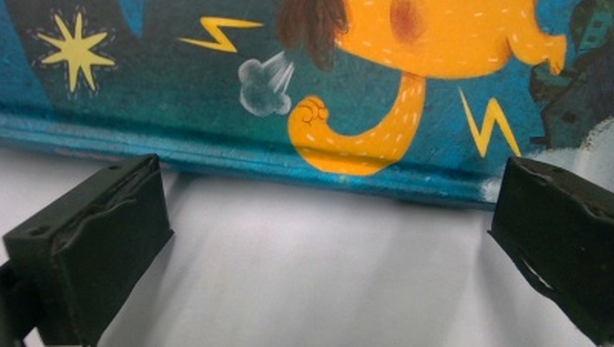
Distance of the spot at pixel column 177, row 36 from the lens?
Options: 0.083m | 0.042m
0.083m
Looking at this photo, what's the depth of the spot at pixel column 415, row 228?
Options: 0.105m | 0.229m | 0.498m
0.105m
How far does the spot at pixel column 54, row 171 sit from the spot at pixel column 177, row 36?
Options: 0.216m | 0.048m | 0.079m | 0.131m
0.048m
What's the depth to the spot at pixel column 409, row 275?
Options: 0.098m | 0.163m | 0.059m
0.098m
